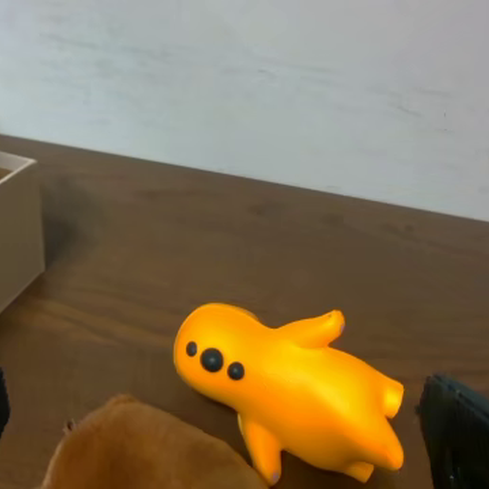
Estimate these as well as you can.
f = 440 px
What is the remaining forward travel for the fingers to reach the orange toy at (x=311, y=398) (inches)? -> ~4.3 in
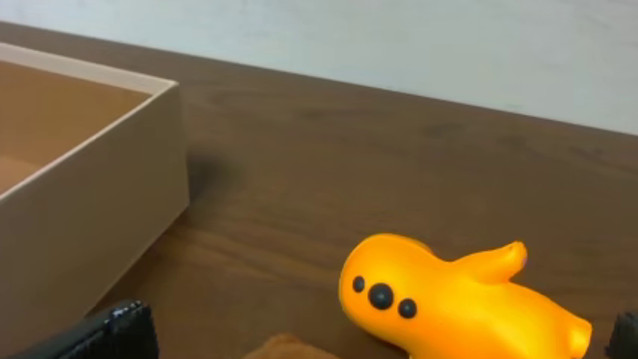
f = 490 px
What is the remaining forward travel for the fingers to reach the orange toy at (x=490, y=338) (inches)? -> ~4.3 in
